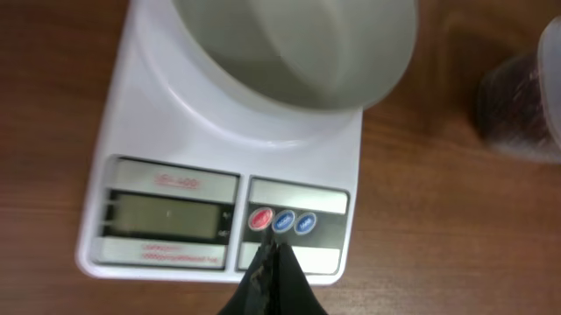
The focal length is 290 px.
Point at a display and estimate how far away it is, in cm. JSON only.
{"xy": [146, 214], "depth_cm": 15.0}
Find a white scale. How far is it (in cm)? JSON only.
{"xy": [223, 163], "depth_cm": 16.2}
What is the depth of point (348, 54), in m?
0.170
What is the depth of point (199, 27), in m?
0.147
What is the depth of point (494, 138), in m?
0.261
